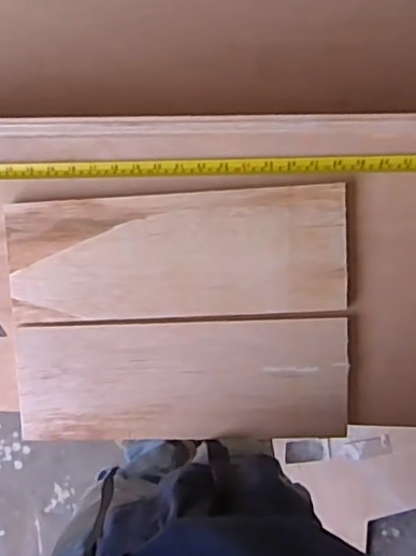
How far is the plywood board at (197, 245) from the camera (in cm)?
70.6
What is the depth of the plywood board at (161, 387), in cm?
71.9
